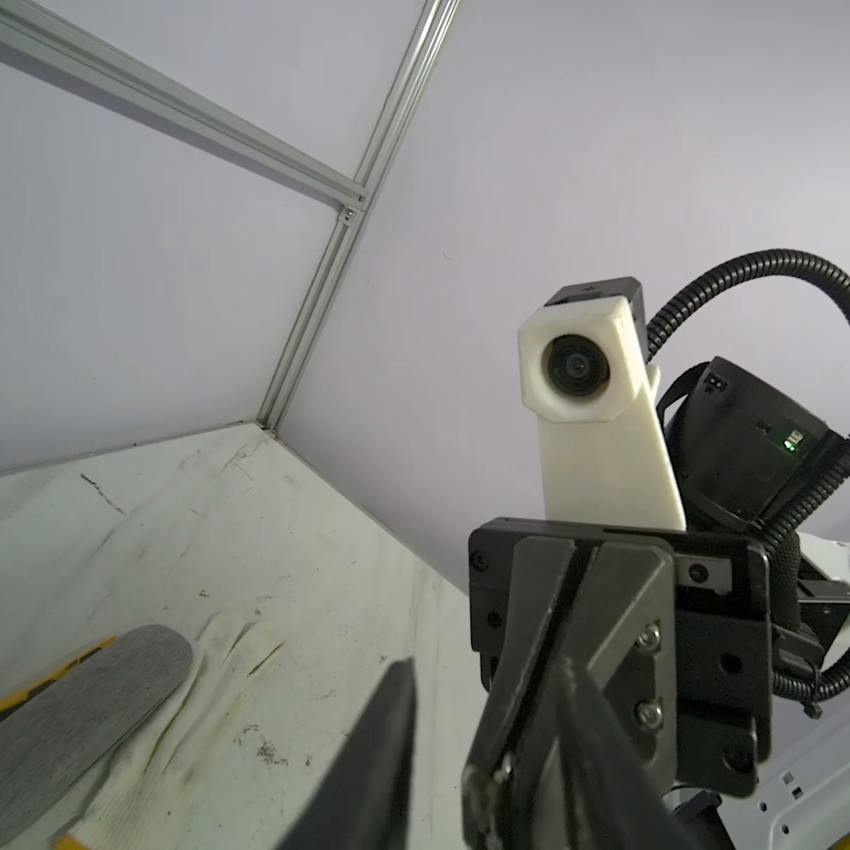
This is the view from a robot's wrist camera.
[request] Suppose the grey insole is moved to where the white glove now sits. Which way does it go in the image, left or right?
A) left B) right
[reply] B)
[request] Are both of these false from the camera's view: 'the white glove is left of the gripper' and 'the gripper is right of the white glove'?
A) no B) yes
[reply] A)
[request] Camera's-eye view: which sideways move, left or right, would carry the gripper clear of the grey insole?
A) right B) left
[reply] A)
